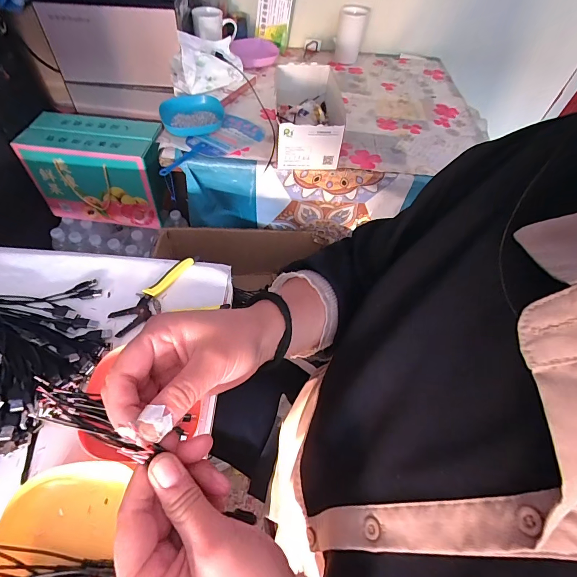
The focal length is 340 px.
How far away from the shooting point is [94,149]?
767mm

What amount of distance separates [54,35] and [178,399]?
92.2cm

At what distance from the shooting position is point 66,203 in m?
0.921

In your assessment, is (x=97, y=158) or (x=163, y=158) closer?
(x=163, y=158)

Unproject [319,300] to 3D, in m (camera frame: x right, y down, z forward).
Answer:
(0.029, 0.010, 0.329)

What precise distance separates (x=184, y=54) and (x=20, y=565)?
87.7 cm

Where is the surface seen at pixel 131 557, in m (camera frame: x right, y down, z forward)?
(-0.078, 0.132, 0.169)

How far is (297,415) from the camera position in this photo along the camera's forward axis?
1.257 feet

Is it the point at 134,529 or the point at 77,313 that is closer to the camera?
the point at 134,529

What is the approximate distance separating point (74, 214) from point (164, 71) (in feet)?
1.586

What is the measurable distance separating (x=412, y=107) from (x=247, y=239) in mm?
519

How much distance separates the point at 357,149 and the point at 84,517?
29.35 inches

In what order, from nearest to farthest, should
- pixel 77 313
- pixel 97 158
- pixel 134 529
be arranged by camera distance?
pixel 134 529 < pixel 77 313 < pixel 97 158

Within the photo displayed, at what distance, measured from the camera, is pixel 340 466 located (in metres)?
0.266

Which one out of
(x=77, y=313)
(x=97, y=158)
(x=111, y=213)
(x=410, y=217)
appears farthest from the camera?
(x=111, y=213)

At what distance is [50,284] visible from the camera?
50.5cm

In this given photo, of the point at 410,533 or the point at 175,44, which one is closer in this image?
the point at 410,533

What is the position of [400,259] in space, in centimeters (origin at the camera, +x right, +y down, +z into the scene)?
(8.9, -2.4, 28.0)

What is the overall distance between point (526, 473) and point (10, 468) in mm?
480

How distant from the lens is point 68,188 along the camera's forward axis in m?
0.855

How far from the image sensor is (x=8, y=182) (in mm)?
761

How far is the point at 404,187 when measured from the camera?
71.5 centimetres

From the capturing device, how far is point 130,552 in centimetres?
17.0
